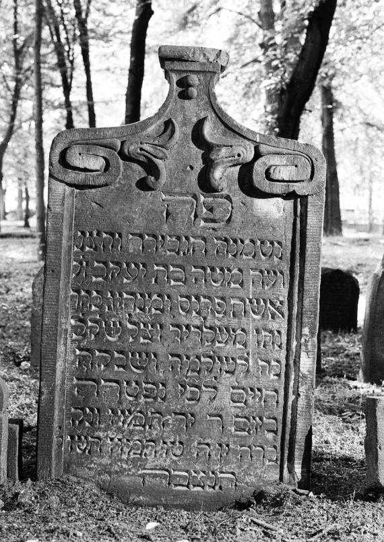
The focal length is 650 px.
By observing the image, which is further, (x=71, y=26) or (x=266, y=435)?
(x=71, y=26)

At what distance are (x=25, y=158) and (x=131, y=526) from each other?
28381 mm

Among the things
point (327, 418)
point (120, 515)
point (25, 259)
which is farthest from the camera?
point (25, 259)

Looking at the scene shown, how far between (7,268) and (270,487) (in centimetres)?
1169

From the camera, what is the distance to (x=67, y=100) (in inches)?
661

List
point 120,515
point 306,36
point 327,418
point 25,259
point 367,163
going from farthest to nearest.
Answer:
point 367,163 > point 25,259 > point 306,36 > point 327,418 > point 120,515

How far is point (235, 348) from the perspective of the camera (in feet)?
12.3

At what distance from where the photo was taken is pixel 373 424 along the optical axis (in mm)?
3561

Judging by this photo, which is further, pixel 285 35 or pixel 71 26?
pixel 71 26

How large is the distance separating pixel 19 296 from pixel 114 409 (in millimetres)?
7538

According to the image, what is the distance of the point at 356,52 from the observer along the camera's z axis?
15250mm

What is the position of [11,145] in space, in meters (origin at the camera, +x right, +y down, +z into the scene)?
(-7.86, -5.46, 28.19)

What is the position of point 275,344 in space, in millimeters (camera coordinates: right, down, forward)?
(487, 428, 3764)

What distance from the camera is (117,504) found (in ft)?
11.8

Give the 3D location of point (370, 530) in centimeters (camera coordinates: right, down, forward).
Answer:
(89, 129, 324)

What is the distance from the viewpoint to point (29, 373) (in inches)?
258

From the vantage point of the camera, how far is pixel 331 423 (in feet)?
17.5

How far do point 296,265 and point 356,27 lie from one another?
1209cm

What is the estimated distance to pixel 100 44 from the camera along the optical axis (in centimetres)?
1731

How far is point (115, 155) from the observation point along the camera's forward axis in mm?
3723

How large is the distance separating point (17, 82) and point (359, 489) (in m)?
20.1

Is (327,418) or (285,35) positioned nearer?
(327,418)

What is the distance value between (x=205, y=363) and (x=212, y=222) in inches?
32.2
